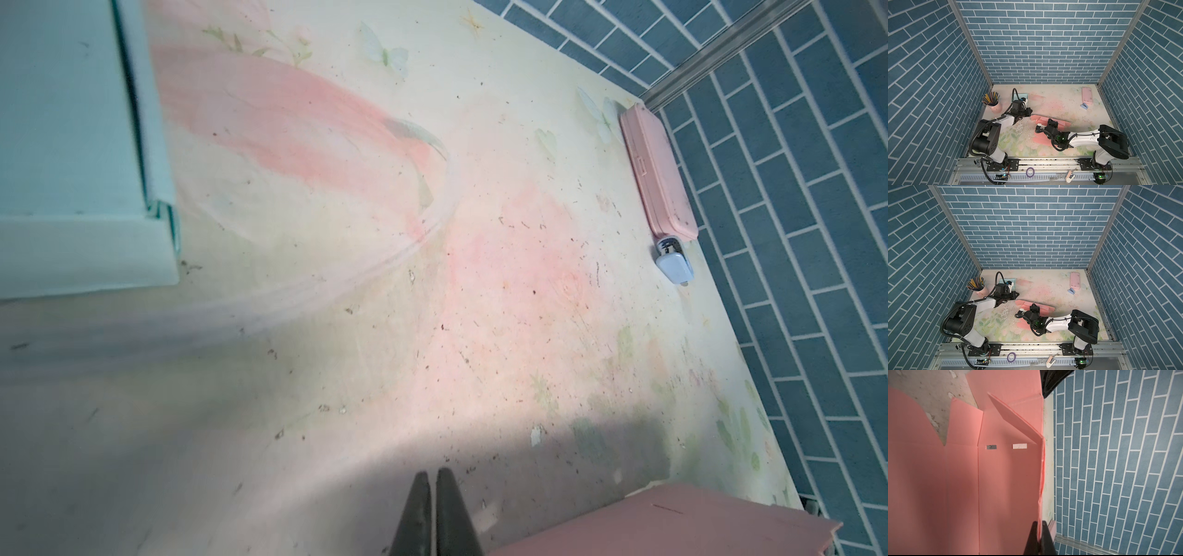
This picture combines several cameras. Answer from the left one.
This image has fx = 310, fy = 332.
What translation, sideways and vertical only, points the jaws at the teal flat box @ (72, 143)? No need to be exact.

0.11m left / 0.09m up

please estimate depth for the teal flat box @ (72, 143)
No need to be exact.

~0.09m

